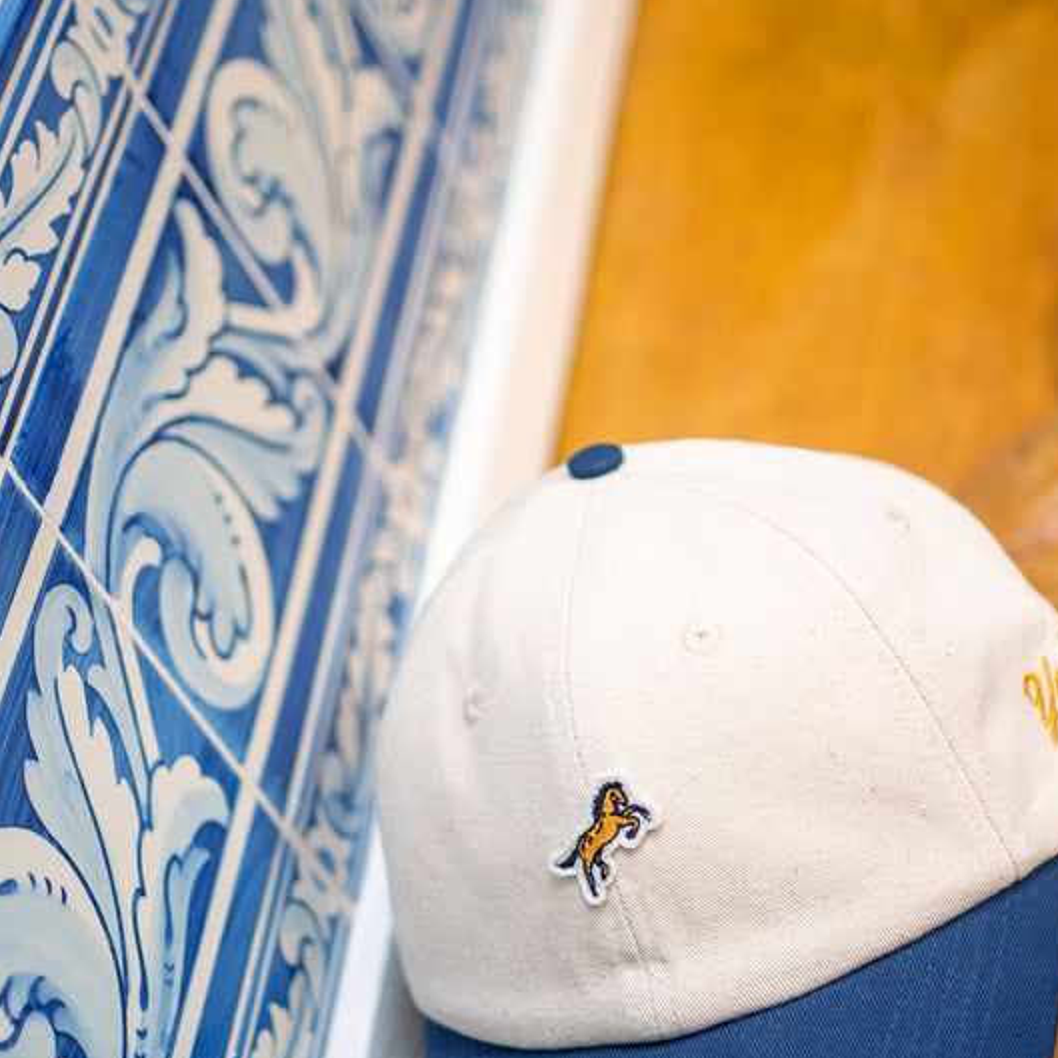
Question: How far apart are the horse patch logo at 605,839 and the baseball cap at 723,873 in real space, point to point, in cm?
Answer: 3.2 centimeters

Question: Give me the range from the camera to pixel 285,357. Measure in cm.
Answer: 73.2 centimeters

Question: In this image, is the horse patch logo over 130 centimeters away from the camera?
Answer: no

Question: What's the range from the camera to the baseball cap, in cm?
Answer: 58.9 centimeters

